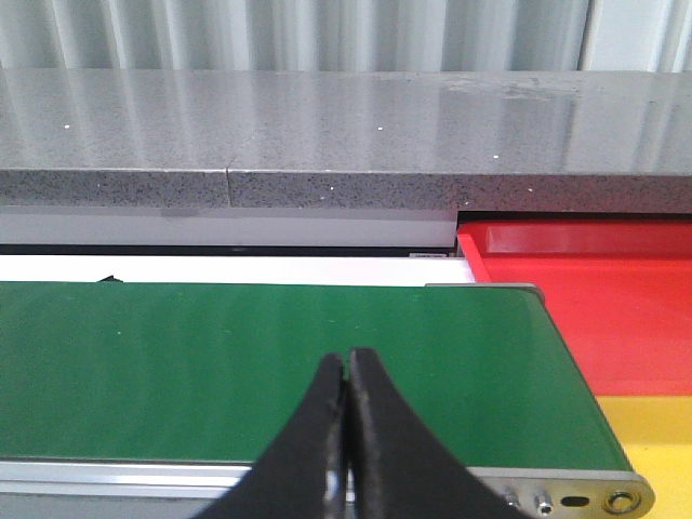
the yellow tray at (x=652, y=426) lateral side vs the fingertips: right
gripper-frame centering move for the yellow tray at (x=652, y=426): 0.183m to the right, 0.145m down
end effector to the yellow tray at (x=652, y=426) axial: 0.170m
